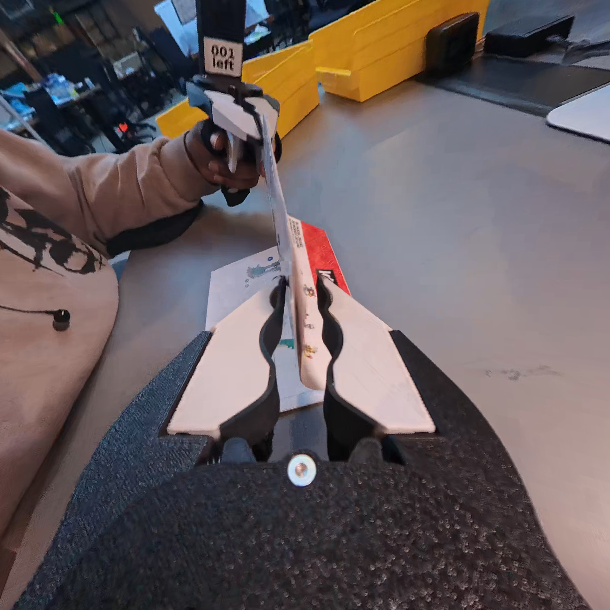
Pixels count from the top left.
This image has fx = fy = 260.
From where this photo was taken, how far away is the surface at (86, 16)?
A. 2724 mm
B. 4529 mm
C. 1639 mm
B

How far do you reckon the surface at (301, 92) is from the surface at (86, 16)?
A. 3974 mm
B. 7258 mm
B

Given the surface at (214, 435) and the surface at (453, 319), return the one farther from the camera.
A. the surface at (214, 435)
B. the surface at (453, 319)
B

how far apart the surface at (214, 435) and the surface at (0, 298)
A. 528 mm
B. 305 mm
B

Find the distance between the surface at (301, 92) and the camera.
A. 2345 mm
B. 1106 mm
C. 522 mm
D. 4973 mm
C

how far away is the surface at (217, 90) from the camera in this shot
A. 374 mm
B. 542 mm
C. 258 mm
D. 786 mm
C

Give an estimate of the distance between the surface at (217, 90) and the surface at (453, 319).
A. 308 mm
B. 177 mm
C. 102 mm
A

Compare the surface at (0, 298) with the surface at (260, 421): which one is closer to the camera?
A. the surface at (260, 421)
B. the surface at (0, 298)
A

